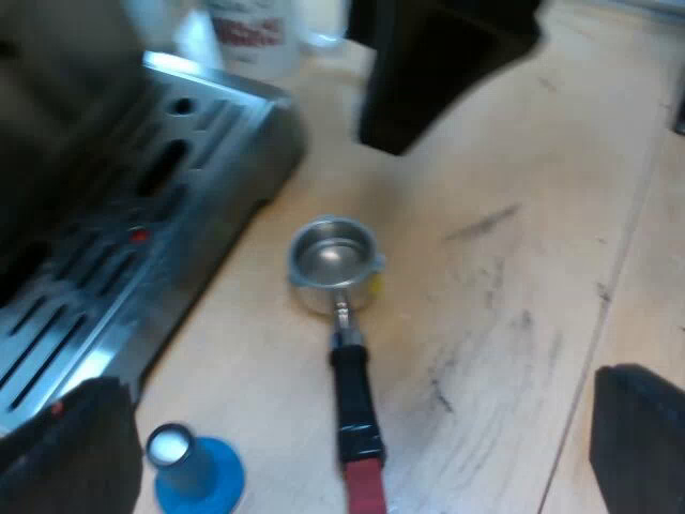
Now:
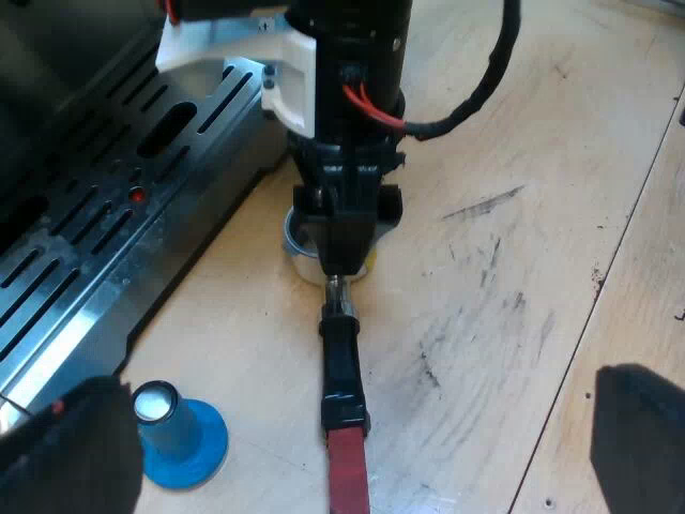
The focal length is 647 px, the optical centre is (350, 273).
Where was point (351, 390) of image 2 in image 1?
[366, 420]
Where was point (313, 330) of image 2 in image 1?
[322, 360]
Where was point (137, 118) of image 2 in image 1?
[133, 157]
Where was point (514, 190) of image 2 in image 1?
[512, 208]
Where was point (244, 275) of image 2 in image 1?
[250, 309]
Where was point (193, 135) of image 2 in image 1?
[190, 172]
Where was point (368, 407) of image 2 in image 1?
[384, 437]
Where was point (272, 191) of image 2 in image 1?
[271, 223]
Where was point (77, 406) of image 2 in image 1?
on the gripper
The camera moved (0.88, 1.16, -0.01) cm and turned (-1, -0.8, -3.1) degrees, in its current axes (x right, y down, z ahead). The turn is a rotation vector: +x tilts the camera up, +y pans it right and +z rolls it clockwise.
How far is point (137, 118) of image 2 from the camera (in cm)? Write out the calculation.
In image 1: (133, 157)
Lens distortion: small
Without the rotation = (133, 157) rotated by (1, 0.8, 3.1) degrees = (149, 135)
Parallax in y = 135 - 118 = 17 px
Pixels from centre = 135 - 273 = -138 px
Depth = (focal length × move down - pixels from centre × move ahead) / parallax = (647 × 1.16 - (-138) × (-0.01)) / 17 = (750.52 - 1.38) / 17 = 749.14 / 17 = 44.1 cm
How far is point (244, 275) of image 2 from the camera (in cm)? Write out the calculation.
In image 1: (250, 309)
Lens distortion: small
Without the rotation = (250, 309) rotated by (1, 0.8, 3.1) degrees = (258, 292)
Parallax in y = 292 - 275 = 17 px
Pixels from centre = 292 - 273 = 19 px
Depth = (focal length × move down - pixels from centre × move ahead) / parallax = (647 × 1.16 - 19 × (-0.01)) / 17 = (750.52 - (-0.19)) / 17 = 750.71 / 17 = 44.2 cm
